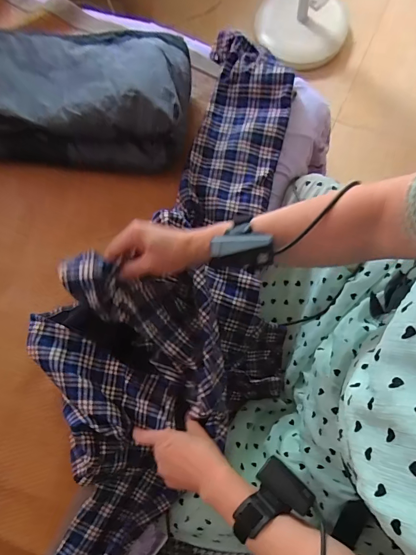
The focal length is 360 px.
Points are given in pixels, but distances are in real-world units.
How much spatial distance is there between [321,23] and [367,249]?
1260 millimetres

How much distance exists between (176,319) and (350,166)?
46.99 inches

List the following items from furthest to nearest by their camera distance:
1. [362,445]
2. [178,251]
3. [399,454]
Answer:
[178,251]
[362,445]
[399,454]

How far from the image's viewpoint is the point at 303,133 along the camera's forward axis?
72.6 cm

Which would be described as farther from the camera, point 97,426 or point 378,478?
point 97,426

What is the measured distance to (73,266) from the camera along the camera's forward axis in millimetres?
487

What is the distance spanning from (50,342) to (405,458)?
1.549 ft

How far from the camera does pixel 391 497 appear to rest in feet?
0.68

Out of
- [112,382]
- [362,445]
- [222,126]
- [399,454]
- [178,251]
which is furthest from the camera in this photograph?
[222,126]

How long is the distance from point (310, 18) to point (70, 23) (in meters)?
0.89

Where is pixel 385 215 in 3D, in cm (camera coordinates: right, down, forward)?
(18.5, -5.6, 39.1)

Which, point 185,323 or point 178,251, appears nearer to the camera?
point 178,251

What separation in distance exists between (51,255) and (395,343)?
1.887ft

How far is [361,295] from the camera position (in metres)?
0.55

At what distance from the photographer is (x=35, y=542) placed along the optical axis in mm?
480

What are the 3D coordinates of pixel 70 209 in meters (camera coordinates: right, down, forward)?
(-0.229, -0.098, 0.675)

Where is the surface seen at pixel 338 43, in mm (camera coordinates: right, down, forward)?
(445, -732, 1422)

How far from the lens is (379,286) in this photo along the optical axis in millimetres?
545

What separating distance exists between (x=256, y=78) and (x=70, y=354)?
1.859 feet

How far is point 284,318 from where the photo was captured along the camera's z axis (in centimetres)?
68.3

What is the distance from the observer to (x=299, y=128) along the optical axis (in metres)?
0.73

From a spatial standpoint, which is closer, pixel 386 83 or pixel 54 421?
pixel 54 421

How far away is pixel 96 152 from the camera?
2.239ft
